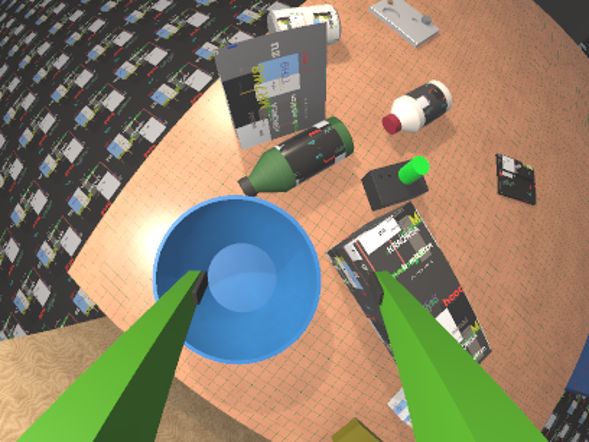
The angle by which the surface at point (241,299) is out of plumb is 90°.
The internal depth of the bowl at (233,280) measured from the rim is 8 cm.
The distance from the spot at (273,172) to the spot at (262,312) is 18 cm.
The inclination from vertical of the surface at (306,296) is 20°.
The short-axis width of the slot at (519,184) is 4 cm.
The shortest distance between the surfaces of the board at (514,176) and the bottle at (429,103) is 13 cm.
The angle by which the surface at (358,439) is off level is 0°.
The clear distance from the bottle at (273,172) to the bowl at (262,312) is 3 cm.
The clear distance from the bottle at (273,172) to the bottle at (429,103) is 8 cm.
